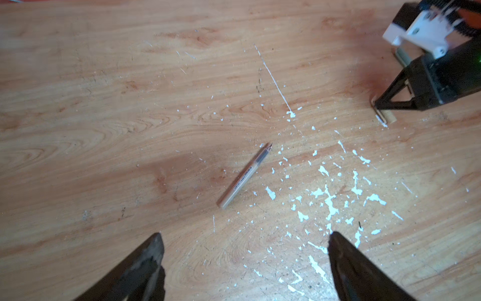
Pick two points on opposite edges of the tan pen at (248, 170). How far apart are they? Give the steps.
Real size ≈ 12.7 cm
Edge pixels: (219, 207), (271, 143)
Size in pixels = sqrt((271 - 219)^2 + (207 - 143)^2) = 82 px
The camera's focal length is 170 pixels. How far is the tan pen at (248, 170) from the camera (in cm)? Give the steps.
Depth = focal length * real size / size in pixels = 170 * 12.7 / 82 = 26.3 cm
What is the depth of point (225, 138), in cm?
28.8
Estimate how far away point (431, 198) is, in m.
0.279
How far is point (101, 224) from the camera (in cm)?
23.2
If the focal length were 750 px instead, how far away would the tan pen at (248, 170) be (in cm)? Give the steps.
Depth = focal length * real size / size in pixels = 750 * 12.7 / 82 = 116.2 cm
